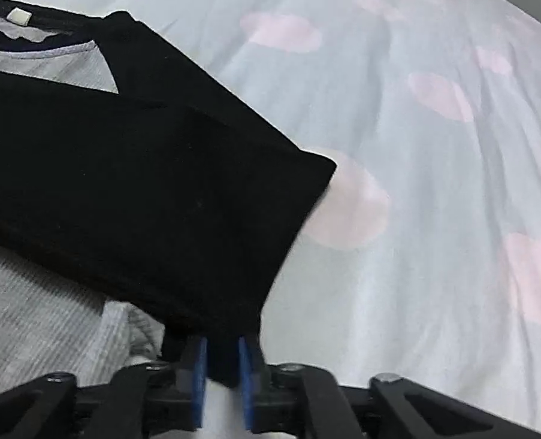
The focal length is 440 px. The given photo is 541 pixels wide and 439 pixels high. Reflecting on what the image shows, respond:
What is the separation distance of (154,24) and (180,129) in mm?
140

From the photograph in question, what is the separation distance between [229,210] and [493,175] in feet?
0.740

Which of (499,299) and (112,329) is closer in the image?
(112,329)

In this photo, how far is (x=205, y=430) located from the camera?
0.149 m

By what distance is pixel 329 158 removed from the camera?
266mm

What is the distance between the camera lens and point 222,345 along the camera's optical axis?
0.496 ft

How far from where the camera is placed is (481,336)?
218mm

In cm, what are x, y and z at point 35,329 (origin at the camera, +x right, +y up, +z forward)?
(-8.8, -4.1, 15.1)

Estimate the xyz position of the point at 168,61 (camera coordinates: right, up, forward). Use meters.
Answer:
(-0.063, 0.101, 0.269)

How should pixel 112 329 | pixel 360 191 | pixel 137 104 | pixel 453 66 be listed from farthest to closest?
pixel 453 66 → pixel 360 191 → pixel 137 104 → pixel 112 329

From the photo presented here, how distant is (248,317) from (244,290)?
14mm

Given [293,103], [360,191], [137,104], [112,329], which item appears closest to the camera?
[112,329]

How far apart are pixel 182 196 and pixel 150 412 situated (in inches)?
4.75

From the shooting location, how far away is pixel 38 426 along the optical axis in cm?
6.3

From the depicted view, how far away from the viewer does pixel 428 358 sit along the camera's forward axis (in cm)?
20.0

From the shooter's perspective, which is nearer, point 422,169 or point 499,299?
point 499,299

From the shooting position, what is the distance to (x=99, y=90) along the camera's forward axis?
0.751ft

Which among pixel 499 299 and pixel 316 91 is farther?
pixel 316 91

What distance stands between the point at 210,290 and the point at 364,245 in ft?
0.311

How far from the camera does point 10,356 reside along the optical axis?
0.140 meters

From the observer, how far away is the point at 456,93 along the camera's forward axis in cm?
38.7

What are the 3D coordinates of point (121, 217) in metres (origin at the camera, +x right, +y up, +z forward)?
(-0.061, 0.001, 0.178)

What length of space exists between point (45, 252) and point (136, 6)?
0.240 metres
